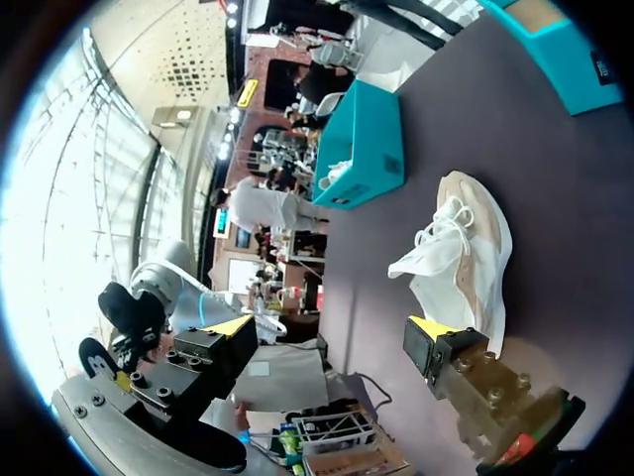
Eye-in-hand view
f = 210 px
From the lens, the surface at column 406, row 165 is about 0.460 m away.
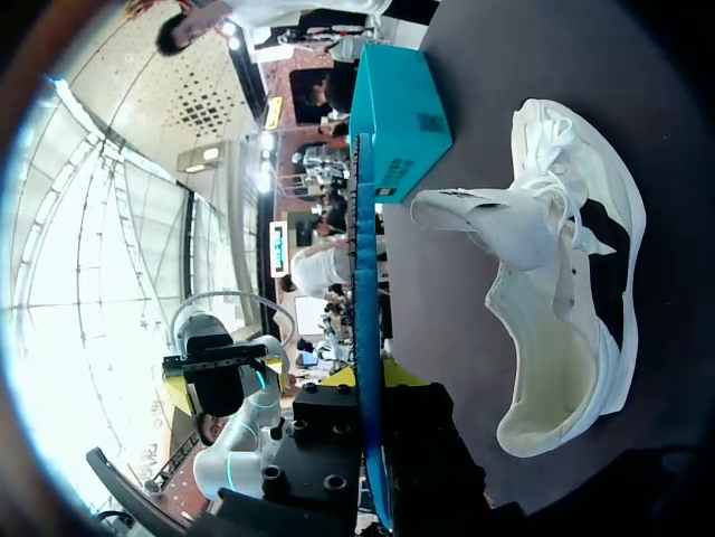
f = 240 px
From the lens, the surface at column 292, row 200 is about 6.125 m away.
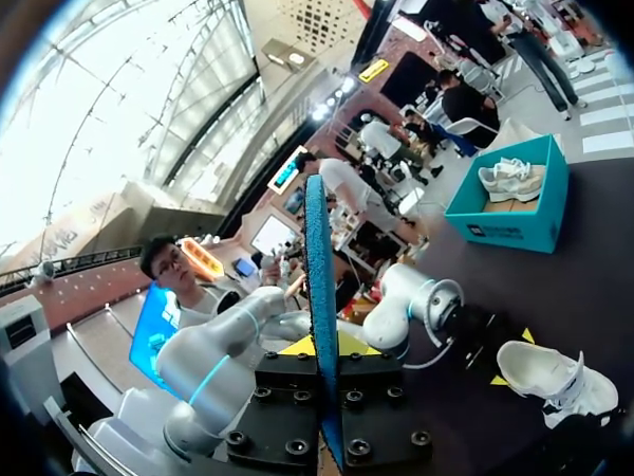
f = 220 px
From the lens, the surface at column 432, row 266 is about 0.767 m away.
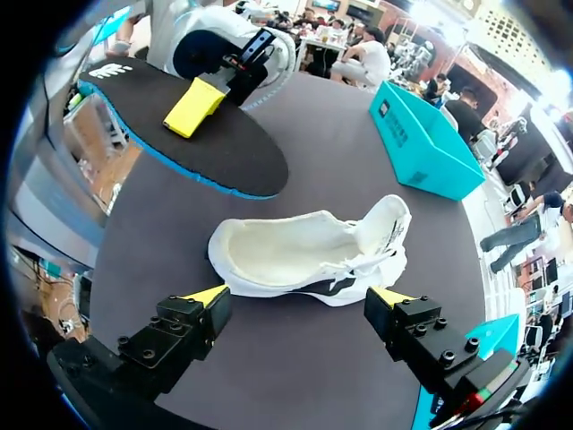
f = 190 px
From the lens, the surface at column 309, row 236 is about 0.214 m away.
